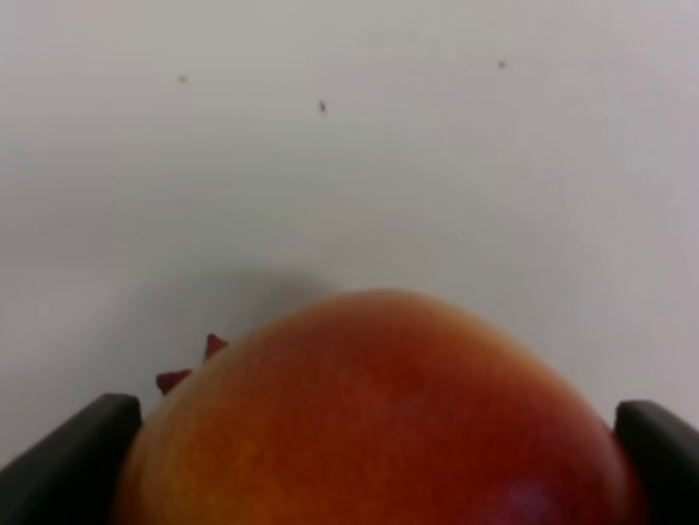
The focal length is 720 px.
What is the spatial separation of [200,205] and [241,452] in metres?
0.073

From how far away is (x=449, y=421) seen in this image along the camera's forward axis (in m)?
0.091

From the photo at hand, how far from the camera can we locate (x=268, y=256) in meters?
0.152

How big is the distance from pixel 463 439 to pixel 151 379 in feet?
0.287

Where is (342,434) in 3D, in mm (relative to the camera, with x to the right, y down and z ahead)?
(-1, 21, 88)

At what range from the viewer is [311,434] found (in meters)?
0.088

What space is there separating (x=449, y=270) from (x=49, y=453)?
88 millimetres

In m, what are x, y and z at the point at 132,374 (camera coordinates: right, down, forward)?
(-0.047, 0.024, 0.156)

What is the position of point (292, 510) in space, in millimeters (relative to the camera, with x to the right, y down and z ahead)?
(-7, 29, 85)

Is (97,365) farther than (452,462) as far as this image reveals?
Yes

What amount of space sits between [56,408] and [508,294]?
0.100 m

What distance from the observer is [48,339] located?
0.154m

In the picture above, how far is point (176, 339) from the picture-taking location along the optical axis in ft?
0.508

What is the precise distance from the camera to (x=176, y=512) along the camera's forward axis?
0.087 metres

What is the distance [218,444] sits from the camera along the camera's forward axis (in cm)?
8.8

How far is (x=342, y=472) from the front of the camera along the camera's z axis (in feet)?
0.282

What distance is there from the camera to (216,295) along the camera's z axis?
0.503 ft

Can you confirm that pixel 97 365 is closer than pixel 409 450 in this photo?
No

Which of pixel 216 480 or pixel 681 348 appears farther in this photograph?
pixel 681 348
